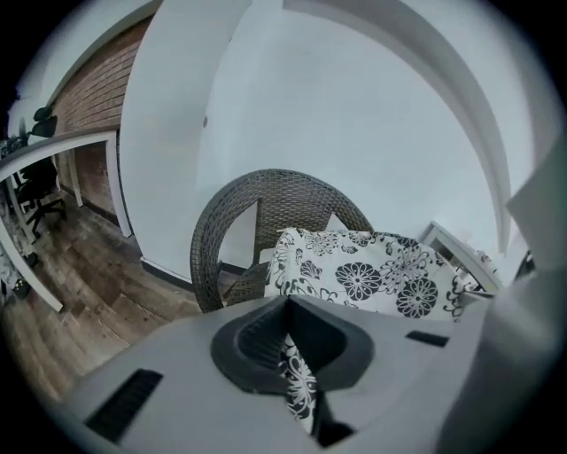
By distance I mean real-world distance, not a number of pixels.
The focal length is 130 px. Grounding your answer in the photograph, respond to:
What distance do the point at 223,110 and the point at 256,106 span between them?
9.5cm

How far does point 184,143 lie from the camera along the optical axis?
0.274m

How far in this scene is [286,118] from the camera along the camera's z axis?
1.066 ft

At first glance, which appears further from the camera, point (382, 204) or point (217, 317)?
point (382, 204)

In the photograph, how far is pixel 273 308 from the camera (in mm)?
83

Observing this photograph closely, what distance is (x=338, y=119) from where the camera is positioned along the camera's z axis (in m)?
0.319

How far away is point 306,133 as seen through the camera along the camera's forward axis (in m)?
0.346

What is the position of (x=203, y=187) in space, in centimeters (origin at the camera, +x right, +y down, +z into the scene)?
(-23.1, -11.2, 33.4)

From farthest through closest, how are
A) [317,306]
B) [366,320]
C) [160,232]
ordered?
[160,232]
[317,306]
[366,320]

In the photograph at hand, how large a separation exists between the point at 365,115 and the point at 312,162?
8.96 inches

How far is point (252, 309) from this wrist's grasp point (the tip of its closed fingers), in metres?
0.043

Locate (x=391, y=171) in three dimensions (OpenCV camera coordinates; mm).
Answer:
(368, -194, 374)

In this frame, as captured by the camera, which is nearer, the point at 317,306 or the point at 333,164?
the point at 317,306

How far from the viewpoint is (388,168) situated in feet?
1.213

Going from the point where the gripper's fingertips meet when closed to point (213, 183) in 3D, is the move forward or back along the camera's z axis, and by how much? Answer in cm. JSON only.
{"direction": "forward", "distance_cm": 24.5}

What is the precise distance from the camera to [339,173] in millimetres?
401

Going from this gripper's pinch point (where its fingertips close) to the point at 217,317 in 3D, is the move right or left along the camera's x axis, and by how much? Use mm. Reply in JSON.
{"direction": "left", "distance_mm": 48}

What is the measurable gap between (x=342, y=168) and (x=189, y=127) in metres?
0.464

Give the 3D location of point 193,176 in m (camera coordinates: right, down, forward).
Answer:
(-0.247, -0.139, 0.307)

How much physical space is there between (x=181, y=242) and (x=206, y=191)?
0.226 m

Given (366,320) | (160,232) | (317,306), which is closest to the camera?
(366,320)

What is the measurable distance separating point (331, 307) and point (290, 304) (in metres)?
0.032

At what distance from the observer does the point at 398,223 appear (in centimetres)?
46.0

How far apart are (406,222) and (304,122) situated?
55.1cm

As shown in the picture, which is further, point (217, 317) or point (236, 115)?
point (236, 115)

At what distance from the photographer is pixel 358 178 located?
401mm

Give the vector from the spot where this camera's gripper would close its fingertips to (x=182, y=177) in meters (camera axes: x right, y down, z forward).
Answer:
(-0.290, -0.189, 0.190)
